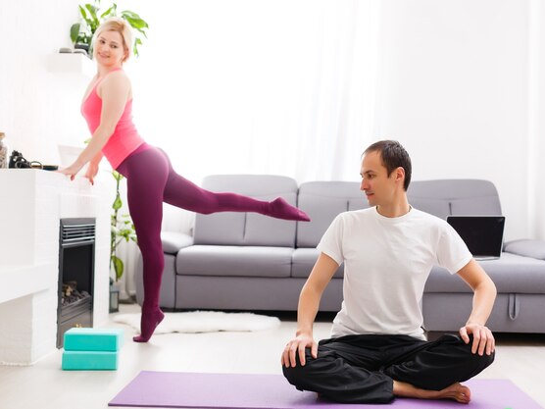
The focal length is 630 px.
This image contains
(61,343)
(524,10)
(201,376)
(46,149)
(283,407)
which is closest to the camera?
(283,407)

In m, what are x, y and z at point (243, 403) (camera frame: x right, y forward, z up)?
(-0.10, 2.13, -0.67)

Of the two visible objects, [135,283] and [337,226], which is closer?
[337,226]

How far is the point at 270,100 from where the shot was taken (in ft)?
16.7

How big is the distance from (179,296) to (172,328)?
55 centimetres

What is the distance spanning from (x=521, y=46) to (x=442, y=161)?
1088 millimetres

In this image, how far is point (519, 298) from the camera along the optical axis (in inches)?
135

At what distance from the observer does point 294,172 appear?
5.08 meters

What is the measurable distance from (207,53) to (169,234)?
61.7 inches

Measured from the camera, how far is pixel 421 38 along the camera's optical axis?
5051mm

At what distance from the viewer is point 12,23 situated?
137 inches

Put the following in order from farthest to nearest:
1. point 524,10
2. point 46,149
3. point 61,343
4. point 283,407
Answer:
point 524,10 > point 46,149 > point 61,343 > point 283,407

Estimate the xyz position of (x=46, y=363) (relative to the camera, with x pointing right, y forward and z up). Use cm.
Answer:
(-101, 283, -71)

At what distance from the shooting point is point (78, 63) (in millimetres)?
3824

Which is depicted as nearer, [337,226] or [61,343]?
[337,226]

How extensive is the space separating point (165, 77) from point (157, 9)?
0.55 m

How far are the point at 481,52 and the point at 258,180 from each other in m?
2.05

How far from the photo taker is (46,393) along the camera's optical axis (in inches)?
92.1

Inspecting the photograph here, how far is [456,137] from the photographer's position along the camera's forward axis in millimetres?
5023

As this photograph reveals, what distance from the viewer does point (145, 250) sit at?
325cm

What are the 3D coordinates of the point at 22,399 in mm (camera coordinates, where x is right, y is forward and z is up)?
(-893, 2255, -695)

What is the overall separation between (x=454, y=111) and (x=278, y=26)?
61.3 inches

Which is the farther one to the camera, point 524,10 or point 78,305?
point 524,10
